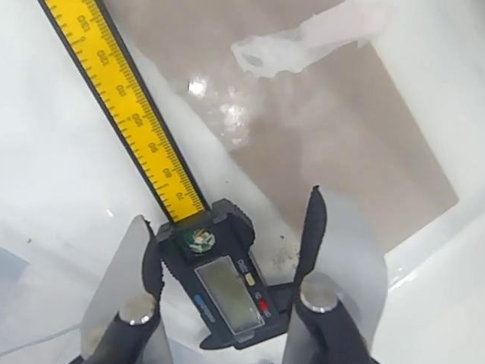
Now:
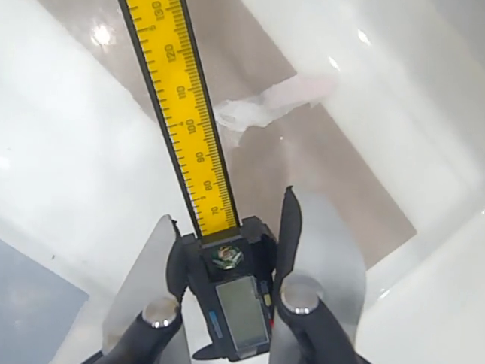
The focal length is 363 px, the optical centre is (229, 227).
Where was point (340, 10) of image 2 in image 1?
out of view
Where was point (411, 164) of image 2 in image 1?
[465, 122]
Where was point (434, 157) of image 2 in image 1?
out of view
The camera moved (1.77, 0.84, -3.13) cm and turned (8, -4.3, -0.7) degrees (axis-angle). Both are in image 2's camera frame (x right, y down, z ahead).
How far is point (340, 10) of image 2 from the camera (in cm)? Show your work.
Match in image 1: out of view, so can't triangulate
Depth: about 14.0 cm
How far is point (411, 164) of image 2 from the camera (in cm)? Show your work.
Match in image 1: (465, 122)
Lens distortion: too large to triangulate
Depth: about 16.4 cm
